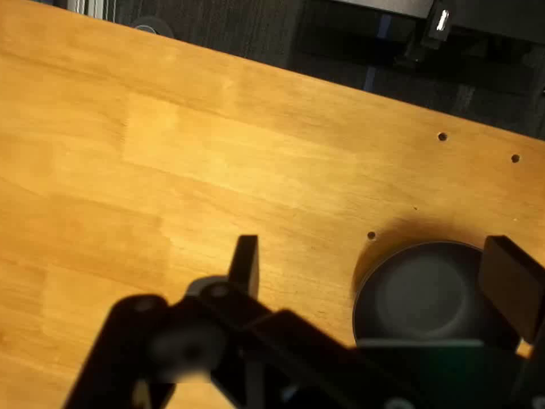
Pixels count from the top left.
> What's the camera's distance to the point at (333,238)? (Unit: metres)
I'd say 0.485 metres.
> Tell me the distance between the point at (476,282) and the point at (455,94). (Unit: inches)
Straight line: 32.1 inches.
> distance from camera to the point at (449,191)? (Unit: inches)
17.9 inches from the camera.
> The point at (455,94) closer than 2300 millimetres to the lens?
Yes
